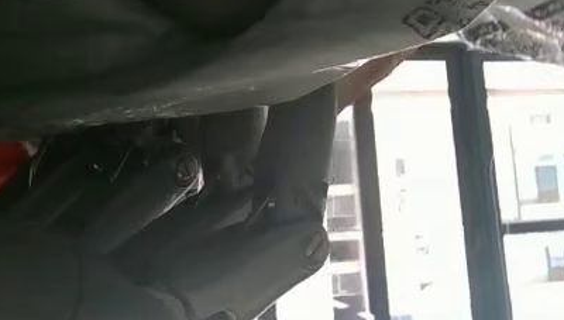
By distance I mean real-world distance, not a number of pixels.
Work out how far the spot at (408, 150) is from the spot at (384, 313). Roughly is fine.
Around 0.8 meters.
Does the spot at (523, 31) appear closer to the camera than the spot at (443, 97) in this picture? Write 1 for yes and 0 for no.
1
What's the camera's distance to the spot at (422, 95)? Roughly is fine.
Around 3.1 meters.
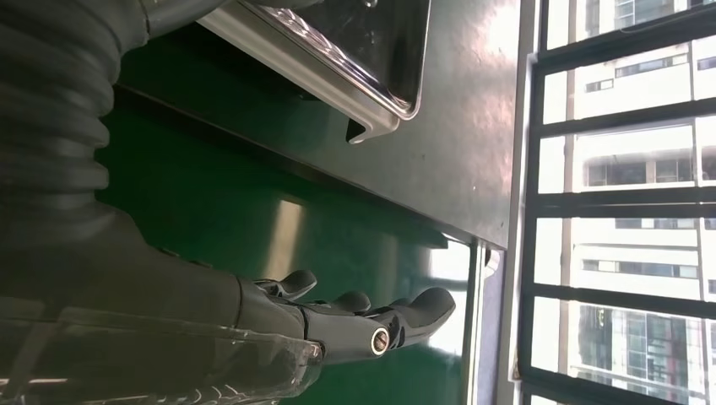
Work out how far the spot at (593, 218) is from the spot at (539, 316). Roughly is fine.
Around 0.8 meters.
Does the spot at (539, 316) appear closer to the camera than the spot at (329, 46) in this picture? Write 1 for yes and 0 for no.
0
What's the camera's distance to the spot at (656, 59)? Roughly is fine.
Around 2.4 meters.
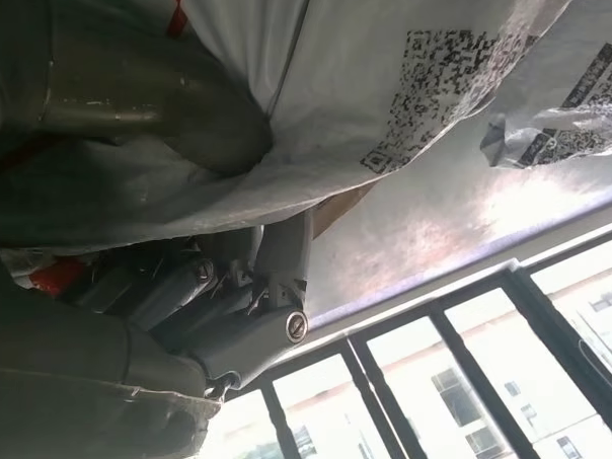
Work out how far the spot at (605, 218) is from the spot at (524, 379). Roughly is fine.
Around 1.2 meters.
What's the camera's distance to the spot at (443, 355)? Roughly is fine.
Around 2.8 meters.
